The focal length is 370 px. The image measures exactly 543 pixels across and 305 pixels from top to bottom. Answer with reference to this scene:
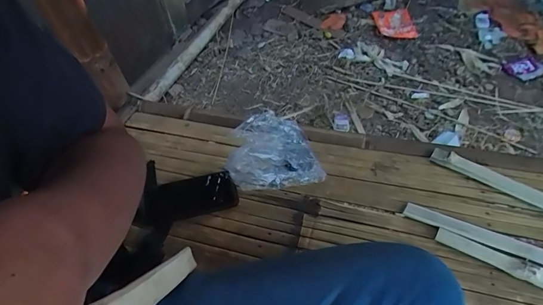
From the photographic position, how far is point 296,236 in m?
0.585

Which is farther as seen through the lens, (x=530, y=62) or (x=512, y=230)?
(x=530, y=62)

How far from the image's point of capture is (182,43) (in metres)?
2.094

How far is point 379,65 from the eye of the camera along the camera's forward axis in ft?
6.547

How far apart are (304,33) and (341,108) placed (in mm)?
704

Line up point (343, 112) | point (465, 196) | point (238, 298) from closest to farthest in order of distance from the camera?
1. point (238, 298)
2. point (465, 196)
3. point (343, 112)

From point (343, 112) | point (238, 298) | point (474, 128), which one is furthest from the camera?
point (343, 112)

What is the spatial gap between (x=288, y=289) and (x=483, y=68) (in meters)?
1.949

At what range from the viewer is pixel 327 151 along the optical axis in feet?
2.304

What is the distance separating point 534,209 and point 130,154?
61.0 centimetres

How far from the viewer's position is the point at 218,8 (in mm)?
2449

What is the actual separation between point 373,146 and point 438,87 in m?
1.346

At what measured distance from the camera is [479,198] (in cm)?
61.1

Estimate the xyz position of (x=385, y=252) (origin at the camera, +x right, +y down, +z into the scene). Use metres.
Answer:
(0.128, 0.112, 0.414)

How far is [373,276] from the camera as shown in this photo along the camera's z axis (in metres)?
0.378

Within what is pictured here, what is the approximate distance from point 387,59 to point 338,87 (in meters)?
0.326

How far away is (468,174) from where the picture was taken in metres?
0.639

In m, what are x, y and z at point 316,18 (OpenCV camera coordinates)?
(0.277, -0.824, 2.268)

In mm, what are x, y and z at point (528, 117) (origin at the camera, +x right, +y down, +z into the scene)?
(1144, -155, 1643)

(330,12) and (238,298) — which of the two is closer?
(238,298)

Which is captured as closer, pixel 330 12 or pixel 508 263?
pixel 508 263

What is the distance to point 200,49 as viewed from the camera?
216.8 centimetres

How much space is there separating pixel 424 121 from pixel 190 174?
1310 mm
